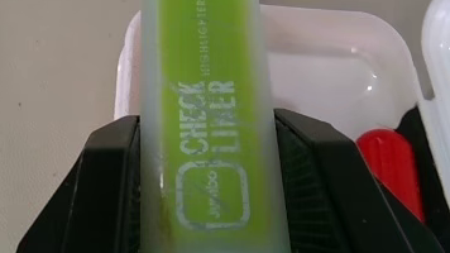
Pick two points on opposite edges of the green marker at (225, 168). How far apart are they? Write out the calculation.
Actual size: about 2.3 cm
Edges: (142, 168), (278, 168)
Size in pixels = 278 - 142 = 136 px
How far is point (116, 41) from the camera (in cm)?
16.6
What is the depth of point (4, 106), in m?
0.150
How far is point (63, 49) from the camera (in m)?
0.163
